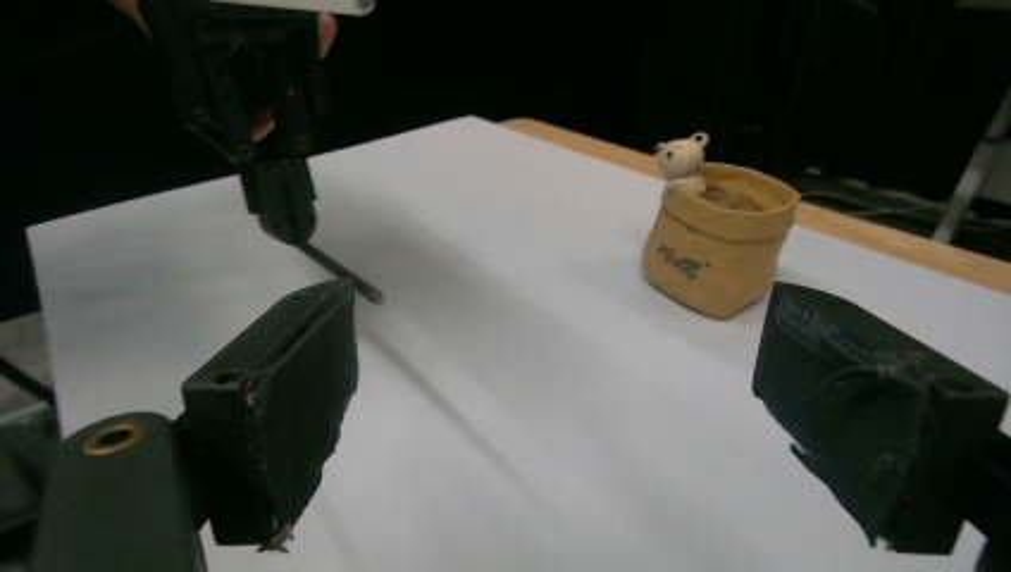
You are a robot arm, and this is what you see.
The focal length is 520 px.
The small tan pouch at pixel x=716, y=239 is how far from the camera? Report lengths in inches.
12.0 inches

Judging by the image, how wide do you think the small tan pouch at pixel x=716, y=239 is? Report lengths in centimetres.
7.6 centimetres

